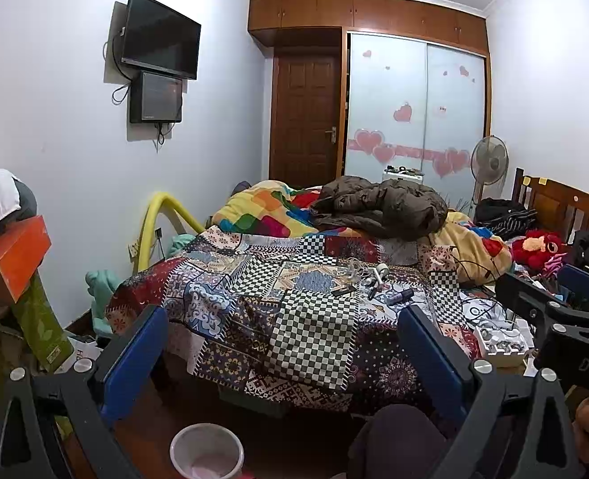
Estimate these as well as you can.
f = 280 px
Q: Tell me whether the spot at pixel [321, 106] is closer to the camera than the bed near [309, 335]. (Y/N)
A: N.
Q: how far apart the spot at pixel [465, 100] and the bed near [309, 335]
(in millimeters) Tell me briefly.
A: The distance separating the spot at pixel [465, 100] and the bed near [309, 335] is roughly 2725 millimeters.
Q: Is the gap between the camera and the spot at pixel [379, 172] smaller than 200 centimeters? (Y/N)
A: N.
